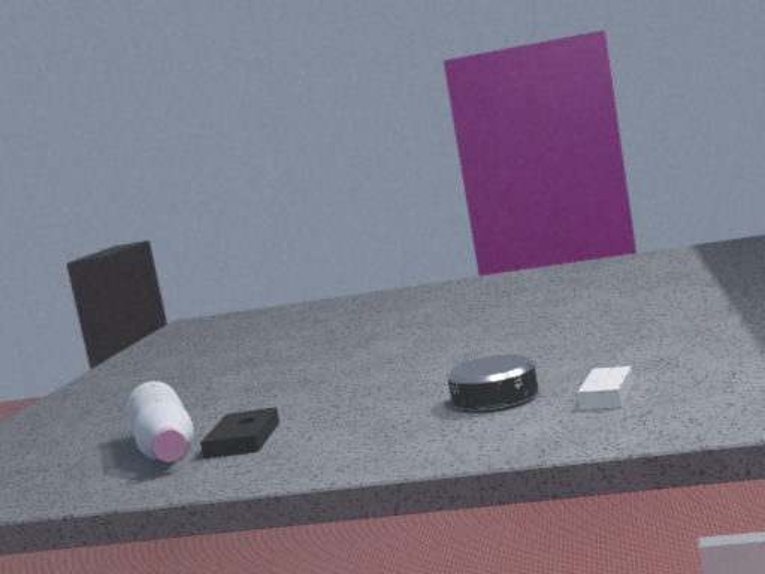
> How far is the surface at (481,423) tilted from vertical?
About 90 deg
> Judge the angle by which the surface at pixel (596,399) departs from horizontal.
About 90 deg
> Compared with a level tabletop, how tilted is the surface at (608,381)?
About 1 deg
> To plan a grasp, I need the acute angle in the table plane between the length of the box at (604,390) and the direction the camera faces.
About 23 deg
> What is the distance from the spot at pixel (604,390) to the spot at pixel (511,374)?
About 9.2 centimetres
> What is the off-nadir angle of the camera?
About 81 deg
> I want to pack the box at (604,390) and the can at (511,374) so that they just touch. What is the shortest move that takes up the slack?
About 5.1 centimetres
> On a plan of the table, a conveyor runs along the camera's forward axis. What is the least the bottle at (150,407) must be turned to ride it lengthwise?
About 16 deg
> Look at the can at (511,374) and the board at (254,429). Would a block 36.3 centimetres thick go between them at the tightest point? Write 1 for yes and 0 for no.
0
